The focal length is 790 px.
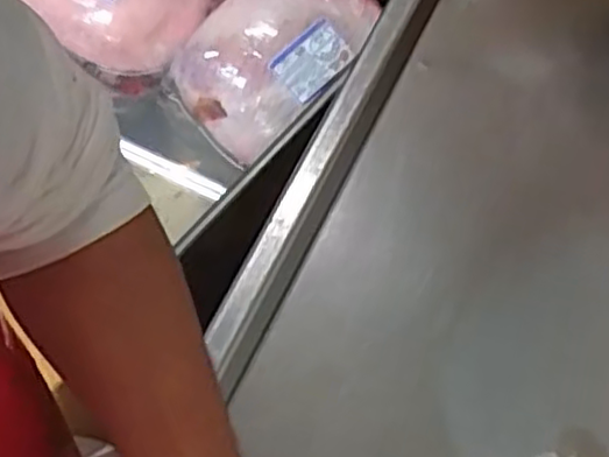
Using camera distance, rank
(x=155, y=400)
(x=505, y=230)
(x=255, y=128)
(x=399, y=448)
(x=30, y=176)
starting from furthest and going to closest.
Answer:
(x=255, y=128) → (x=505, y=230) → (x=399, y=448) → (x=155, y=400) → (x=30, y=176)

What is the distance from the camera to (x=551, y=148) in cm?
82.0

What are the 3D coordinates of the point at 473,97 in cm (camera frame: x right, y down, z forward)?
(17.6, -13.8, 82.8)

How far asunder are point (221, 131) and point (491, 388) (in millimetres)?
541

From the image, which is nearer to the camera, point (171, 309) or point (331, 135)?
point (171, 309)

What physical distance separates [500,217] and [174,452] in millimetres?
487

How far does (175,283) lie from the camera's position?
0.419m

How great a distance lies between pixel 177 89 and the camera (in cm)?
109.9

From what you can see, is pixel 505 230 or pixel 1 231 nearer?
pixel 1 231

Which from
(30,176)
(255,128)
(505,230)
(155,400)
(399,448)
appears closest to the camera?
(30,176)

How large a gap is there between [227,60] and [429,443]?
603 millimetres

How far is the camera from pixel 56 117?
1.173 ft

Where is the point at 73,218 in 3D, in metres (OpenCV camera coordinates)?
(-0.112, -0.005, 0.378)

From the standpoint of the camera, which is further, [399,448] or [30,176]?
[399,448]

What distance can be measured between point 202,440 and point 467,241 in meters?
0.442

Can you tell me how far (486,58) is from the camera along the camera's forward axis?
2.746 ft

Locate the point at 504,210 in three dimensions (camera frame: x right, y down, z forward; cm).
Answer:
(19.8, -2.0, 80.3)

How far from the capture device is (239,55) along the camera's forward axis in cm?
105.9

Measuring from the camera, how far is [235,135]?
3.549 feet

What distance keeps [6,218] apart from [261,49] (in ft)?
2.427

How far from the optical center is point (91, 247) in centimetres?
39.0

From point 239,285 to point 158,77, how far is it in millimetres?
605

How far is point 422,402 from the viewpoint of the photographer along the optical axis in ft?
2.255
